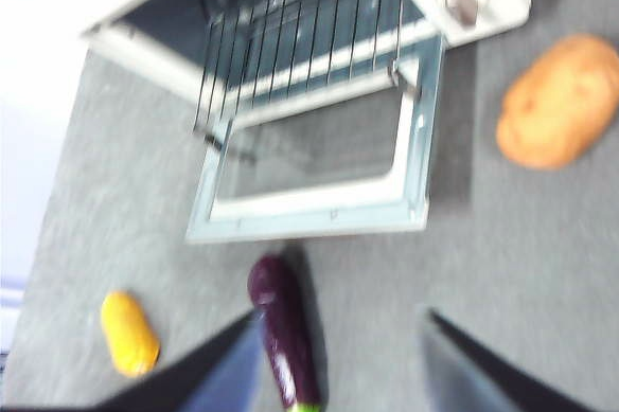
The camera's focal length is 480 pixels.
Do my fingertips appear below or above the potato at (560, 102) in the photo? In the photo, the fingertips are below the potato at (560, 102).
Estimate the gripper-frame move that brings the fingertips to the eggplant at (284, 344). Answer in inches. The gripper should go 2.2 in left, 7.0 in down and 9.4 in forward.
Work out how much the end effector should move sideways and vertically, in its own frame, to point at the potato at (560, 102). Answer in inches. The in-plane displacement from the gripper axis to the potato at (560, 102) amounts to 5.3 in right and 1.4 in up.
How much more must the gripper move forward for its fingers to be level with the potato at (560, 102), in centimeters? Roughly 19.8 cm.
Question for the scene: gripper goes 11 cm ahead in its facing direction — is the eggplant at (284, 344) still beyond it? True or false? true
